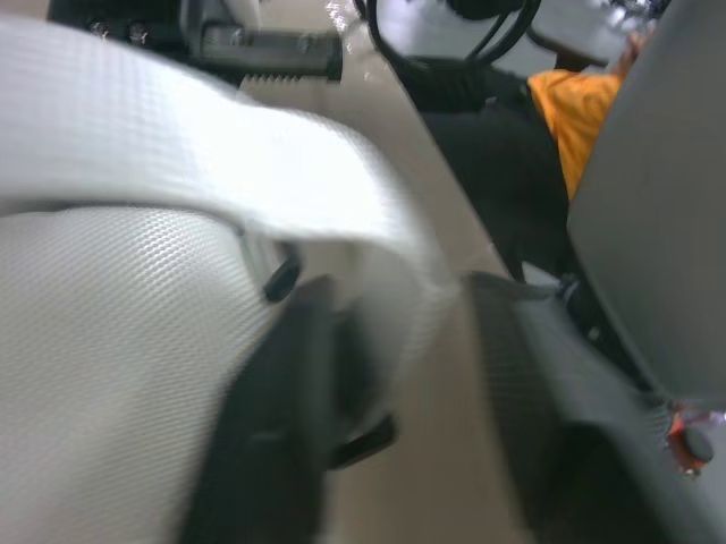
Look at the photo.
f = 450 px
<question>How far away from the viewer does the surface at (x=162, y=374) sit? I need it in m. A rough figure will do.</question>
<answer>about 0.08 m</answer>
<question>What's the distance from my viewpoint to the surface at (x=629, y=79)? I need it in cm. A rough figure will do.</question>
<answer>about 24 cm</answer>
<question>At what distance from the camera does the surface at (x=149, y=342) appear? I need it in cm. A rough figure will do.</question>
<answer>about 8 cm</answer>
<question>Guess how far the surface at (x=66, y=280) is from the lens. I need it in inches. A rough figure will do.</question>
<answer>about 3 in</answer>
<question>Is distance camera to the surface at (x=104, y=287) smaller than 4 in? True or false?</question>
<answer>true</answer>
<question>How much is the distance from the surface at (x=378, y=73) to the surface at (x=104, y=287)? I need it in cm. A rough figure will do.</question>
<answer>about 28 cm</answer>
